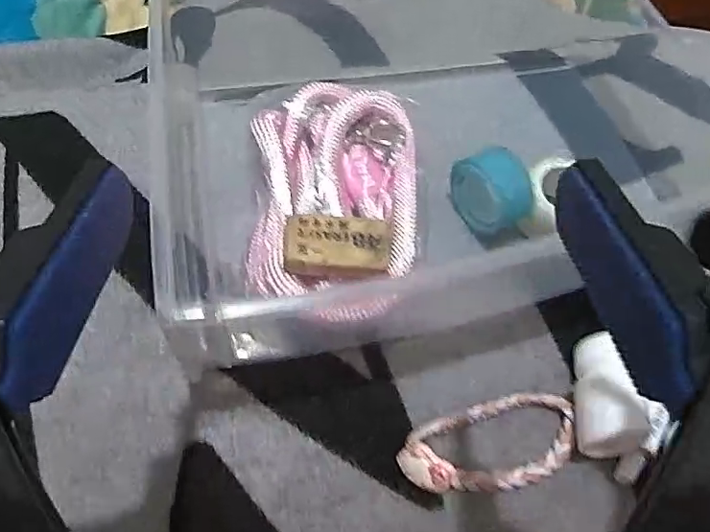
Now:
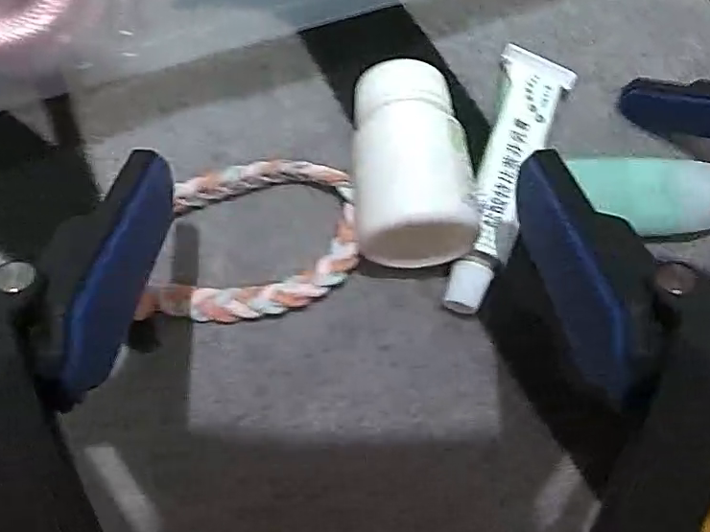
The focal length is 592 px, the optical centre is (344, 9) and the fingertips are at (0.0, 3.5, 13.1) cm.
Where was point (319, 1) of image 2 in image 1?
[551, 281]
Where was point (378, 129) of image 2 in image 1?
[593, 380]
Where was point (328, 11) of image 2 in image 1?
[556, 288]
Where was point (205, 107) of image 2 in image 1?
[476, 355]
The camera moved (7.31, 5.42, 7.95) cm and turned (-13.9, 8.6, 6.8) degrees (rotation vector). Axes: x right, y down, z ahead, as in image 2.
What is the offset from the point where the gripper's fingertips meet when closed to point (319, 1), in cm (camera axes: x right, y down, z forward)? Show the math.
In image 1: (551, 281)
Lens distortion: too large to triangulate
Depth by eye ~ 17.5 cm
Right of the camera = (x - centre x) * depth / focal length = (319 - 344) * 17.5 / 592 = -0.7 cm
Down from the camera = (y - centre y) * depth / focal length = (1 - 9) * 17.5 / 592 = -0.2 cm
From the fingertips = (right, down, depth) - fingertips = (-0.7, -0.2, 17.5) - (0.0, 3.5, 13.1) = (-0.7, -3.7, 4.4) cm
Between the fingers? no
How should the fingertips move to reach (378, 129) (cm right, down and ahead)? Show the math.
In image 1: (593, 380)
Lens distortion: too large to triangulate
Depth by eye ~ 14.1 cm
Right of the camera = (x - centre x) * depth / focal length = (378 - 344) * 14.1 / 592 = 0.8 cm
Down from the camera = (y - centre y) * depth / focal length = (129 - 9) * 14.1 / 592 = 2.9 cm
From the fingertips = (right, down, depth) - fingertips = (0.8, 2.9, 14.1) - (0.0, 3.5, 13.1) = (0.8, -0.6, 1.0) cm
Between the fingers? maybe
